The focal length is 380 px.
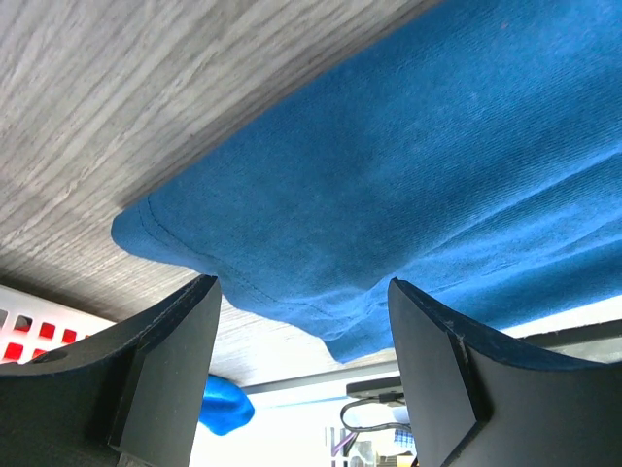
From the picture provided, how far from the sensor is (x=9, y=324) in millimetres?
168

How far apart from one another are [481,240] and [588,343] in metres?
0.226

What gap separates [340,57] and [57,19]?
0.064 m

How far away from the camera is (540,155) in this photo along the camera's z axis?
0.095m

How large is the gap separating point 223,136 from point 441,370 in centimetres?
8.7

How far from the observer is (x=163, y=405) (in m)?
0.090

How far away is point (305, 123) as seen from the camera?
0.100 metres

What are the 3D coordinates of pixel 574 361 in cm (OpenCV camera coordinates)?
(4.5, 2.1, 6.4)

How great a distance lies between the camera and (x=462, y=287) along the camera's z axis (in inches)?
7.07

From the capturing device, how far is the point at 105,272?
0.187 m

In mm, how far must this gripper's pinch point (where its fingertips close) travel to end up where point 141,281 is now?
96

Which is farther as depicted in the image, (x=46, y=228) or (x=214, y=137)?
(x=46, y=228)

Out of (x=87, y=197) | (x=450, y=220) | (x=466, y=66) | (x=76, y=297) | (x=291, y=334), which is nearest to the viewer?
(x=466, y=66)

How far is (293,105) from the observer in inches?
3.83

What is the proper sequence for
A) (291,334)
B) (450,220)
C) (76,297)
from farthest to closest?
(291,334)
(76,297)
(450,220)

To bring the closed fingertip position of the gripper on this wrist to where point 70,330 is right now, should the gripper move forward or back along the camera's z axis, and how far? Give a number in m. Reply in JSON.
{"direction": "forward", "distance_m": 0.041}

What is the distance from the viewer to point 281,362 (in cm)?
32.4

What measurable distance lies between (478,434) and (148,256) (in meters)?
0.121

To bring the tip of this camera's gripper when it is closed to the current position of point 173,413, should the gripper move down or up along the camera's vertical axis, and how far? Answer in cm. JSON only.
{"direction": "down", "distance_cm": 2.7}

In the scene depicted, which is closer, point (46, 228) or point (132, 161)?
point (132, 161)

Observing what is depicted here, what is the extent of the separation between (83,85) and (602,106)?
0.127 metres

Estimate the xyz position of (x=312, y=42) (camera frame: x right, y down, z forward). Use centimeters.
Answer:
(0.0, -4.5, 8.9)

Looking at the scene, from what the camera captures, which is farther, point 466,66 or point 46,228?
point 46,228

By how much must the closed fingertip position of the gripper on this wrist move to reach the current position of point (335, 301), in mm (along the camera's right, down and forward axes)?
(13, 9, 11)

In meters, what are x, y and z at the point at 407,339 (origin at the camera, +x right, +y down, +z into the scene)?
(0.030, 0.032, 0.118)

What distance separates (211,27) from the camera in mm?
86
